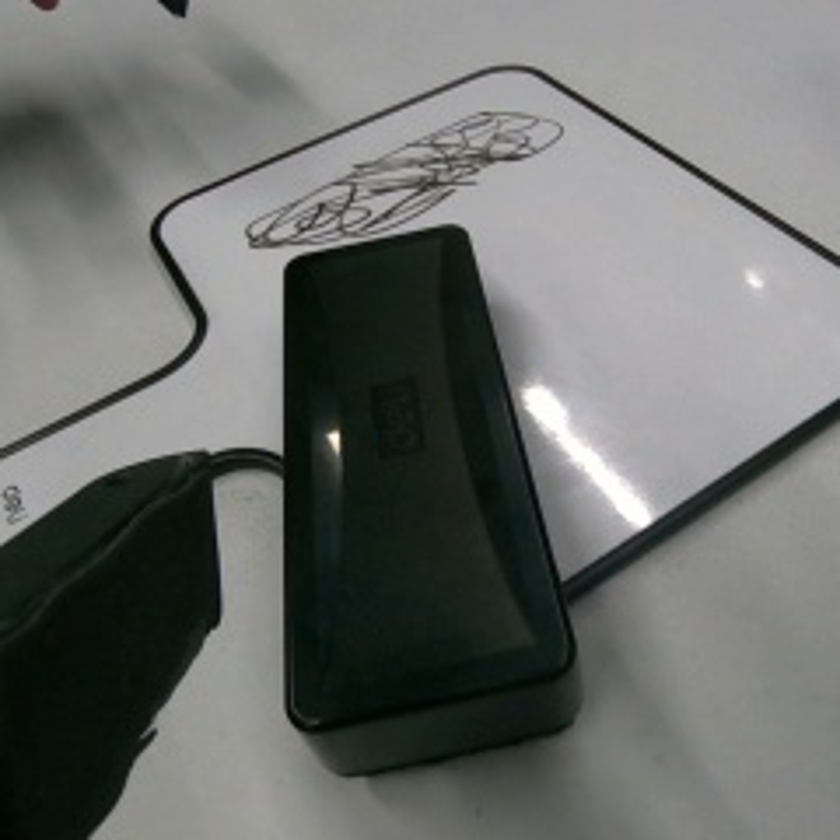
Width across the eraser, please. The width of the eraser is 4.8 cm.
